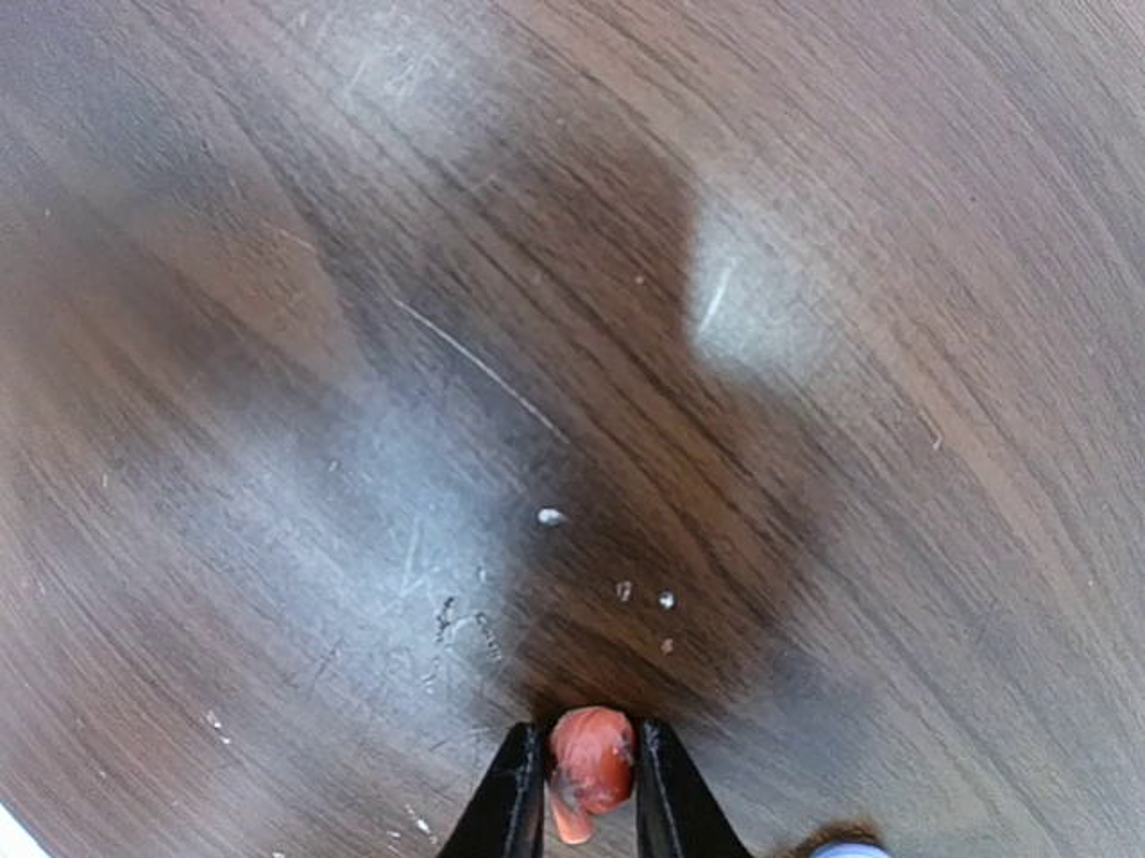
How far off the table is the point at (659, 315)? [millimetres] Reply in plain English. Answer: Its height is 0 millimeters.
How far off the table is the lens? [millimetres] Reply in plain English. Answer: The camera is at 81 millimeters.
